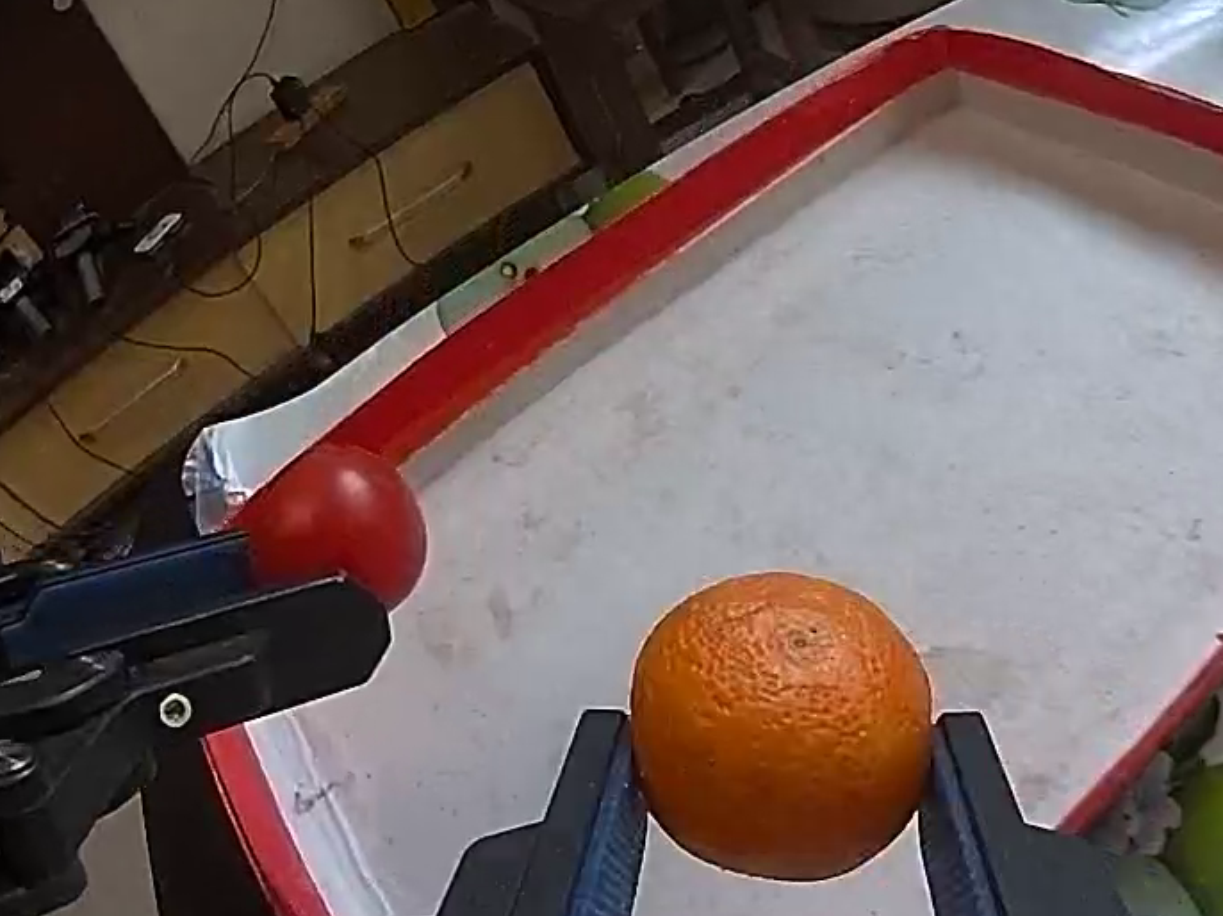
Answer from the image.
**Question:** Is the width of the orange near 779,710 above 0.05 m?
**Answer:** no

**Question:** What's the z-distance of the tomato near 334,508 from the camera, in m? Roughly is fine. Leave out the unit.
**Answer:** 0.17

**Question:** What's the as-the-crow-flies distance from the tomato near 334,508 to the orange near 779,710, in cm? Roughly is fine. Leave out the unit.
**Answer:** 10

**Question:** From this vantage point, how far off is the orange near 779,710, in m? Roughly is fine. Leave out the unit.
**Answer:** 0.11

